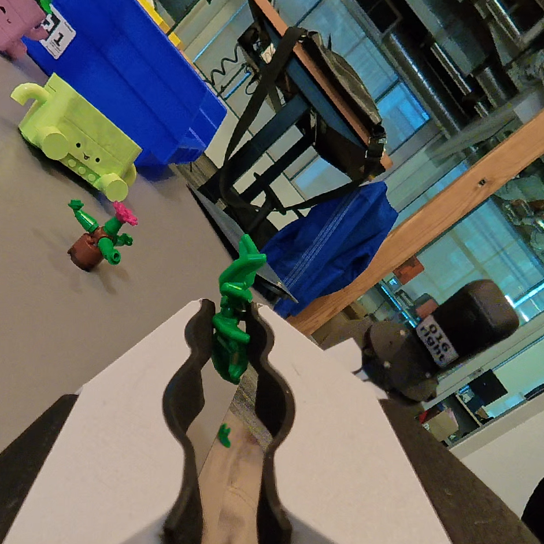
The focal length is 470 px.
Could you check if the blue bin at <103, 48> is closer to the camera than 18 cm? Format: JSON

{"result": false}

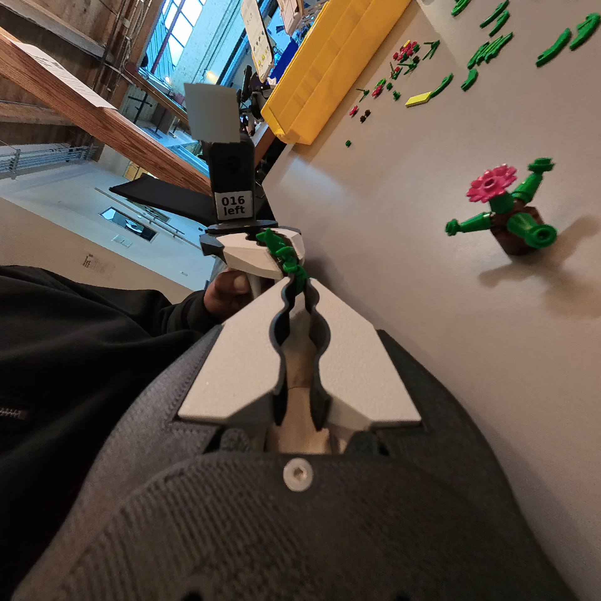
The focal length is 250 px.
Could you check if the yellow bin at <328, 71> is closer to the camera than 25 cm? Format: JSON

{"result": false}

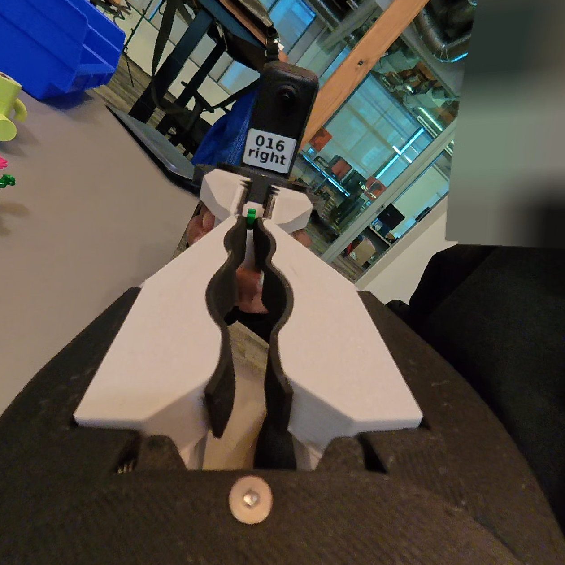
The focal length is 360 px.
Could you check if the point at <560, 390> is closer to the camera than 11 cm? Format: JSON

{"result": false}

